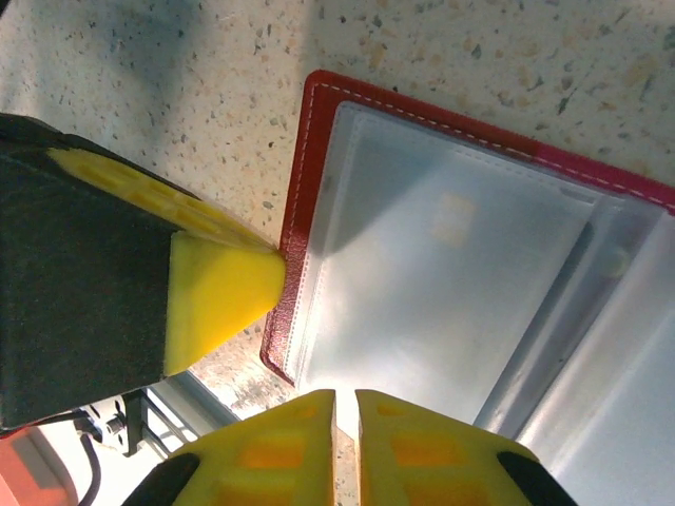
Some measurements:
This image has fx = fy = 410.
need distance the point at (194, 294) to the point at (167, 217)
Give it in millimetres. 18mm
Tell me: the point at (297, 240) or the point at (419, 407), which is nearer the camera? The point at (419, 407)
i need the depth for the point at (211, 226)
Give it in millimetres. 105mm
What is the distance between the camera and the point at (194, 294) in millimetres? 92mm
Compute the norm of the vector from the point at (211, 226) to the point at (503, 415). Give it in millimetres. 84mm
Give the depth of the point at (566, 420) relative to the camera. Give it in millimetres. 87mm
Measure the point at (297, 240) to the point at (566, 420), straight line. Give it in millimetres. 82mm
